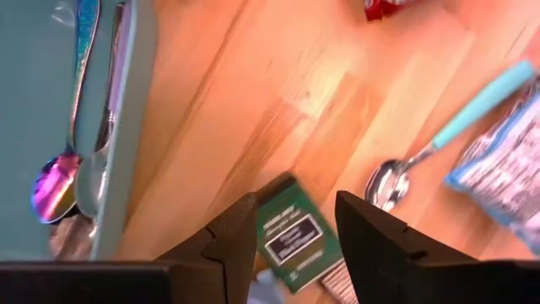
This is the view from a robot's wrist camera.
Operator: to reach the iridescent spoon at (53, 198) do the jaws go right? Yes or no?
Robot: No.
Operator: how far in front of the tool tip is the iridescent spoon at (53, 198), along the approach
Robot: Around 3.4 in.
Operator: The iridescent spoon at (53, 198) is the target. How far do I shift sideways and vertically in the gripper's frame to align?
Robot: Left by 7.0 in, down by 1.8 in.
